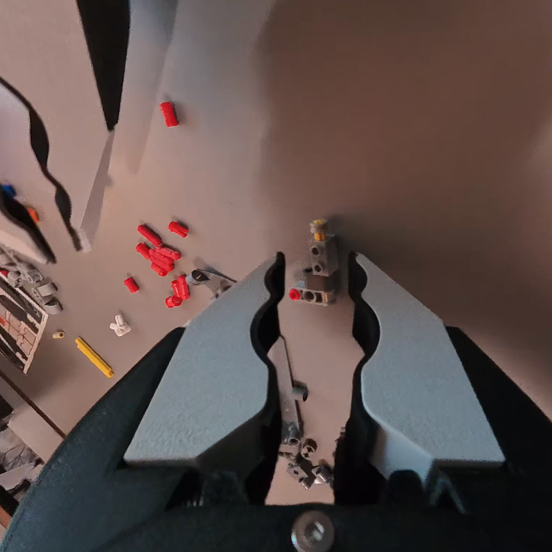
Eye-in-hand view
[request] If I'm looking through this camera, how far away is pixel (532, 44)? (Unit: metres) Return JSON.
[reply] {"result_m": 0.094}
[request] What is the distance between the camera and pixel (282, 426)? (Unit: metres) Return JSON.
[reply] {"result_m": 0.223}
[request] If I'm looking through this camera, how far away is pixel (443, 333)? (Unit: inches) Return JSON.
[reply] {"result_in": 3.4}
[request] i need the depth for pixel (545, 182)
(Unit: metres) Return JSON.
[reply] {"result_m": 0.104}
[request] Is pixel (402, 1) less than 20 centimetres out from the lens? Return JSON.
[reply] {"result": true}
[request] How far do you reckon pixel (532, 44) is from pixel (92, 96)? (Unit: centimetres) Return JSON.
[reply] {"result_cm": 13.5}
